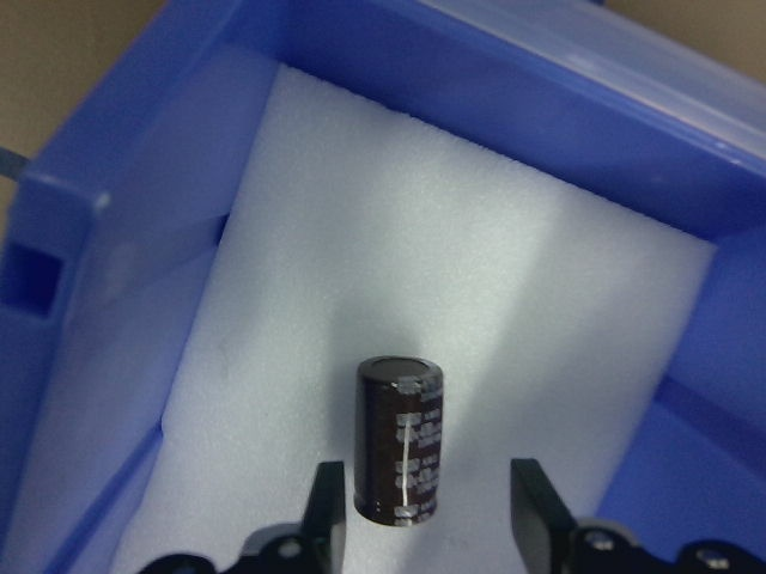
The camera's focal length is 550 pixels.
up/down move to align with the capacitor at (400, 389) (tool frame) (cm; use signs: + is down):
-2.4
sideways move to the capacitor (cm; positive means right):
-0.7
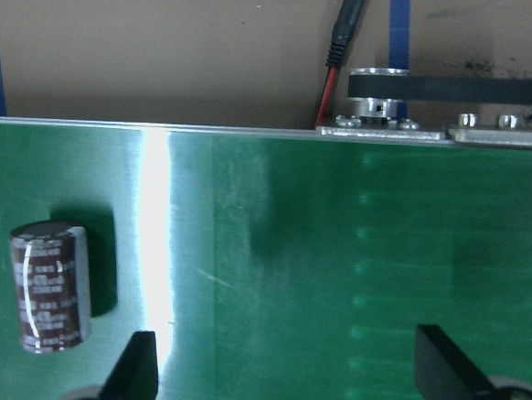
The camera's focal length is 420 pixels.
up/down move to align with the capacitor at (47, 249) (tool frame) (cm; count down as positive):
-2.7
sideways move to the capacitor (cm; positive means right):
-10.0
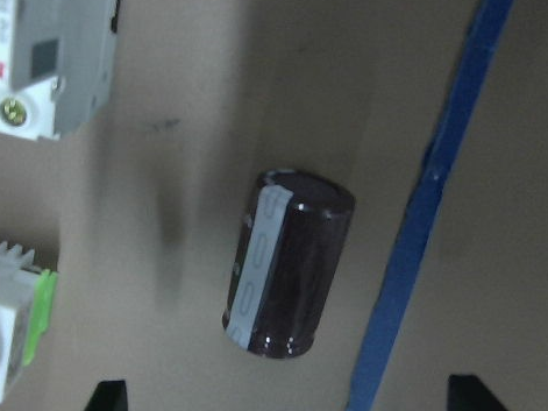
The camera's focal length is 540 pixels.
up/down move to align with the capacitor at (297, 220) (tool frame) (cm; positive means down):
-5.2
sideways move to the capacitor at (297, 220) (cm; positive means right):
+0.3
